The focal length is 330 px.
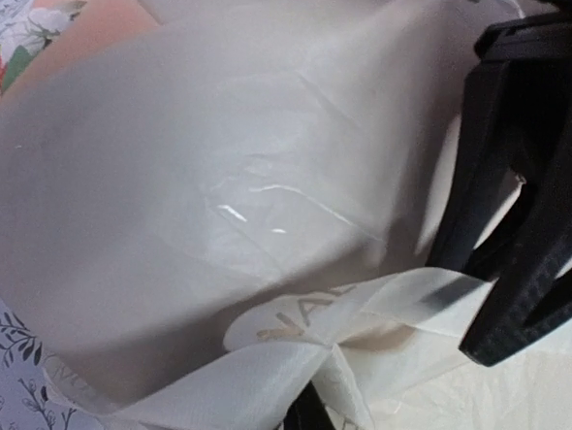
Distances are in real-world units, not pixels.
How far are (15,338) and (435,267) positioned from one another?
201 mm

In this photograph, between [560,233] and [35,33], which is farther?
[35,33]

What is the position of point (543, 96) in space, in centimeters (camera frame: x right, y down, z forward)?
(8.2, -3.7, 7.8)

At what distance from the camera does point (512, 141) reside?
0.087 m

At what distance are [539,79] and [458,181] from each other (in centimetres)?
4.3

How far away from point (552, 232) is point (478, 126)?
0.046 m

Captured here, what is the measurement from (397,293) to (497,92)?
70 mm

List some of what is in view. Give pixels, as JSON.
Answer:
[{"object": "ribbon", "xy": [354, 310]}]

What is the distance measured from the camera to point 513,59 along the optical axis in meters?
0.079

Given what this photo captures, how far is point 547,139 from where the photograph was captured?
0.087m

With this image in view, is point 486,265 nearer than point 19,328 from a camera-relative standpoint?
Yes

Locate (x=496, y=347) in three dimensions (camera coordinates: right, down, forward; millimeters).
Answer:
(52, 33, 66)

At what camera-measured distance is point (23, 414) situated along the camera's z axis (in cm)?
11.8

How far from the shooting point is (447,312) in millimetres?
100

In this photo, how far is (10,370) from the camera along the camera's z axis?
0.403ft

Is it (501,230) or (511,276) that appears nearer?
(511,276)

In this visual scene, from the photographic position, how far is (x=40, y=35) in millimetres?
167

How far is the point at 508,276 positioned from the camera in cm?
6.3
